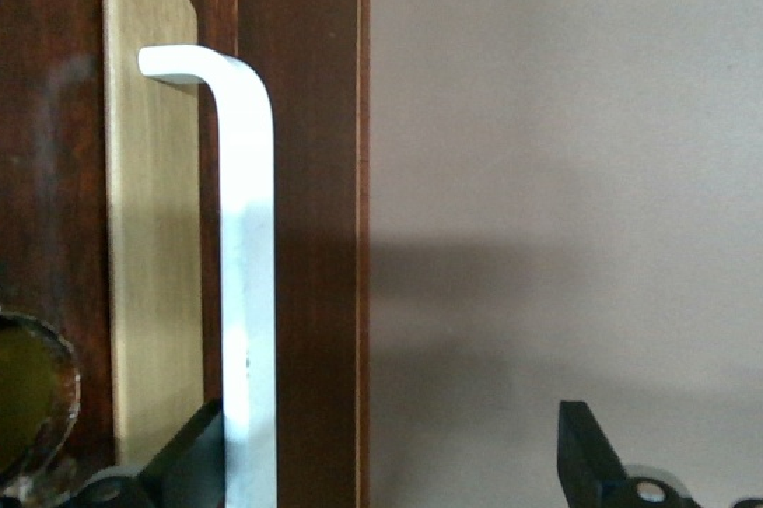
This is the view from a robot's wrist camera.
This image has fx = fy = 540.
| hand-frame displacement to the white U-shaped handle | 4 cm to the left; 10 cm up; 2 cm back |
